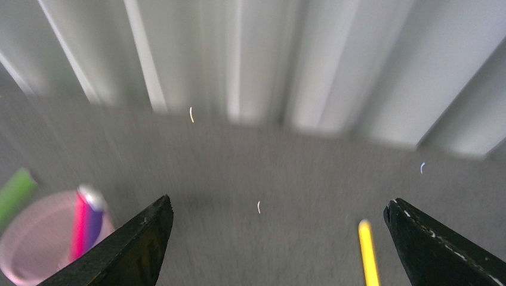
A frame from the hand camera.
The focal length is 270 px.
Coming at the yellow marker near x=364, y=226 from the same side as the pink cup near x=37, y=235: is that the right or left in the camera image?
[A] right
[B] left
Answer:
[B]
If the column index for the yellow marker near x=364, y=226 were accidentally copied from the pink cup near x=37, y=235, would it be too small or too large, with columns numbered left to right?
[A] too large
[B] too small
Answer:
[B]
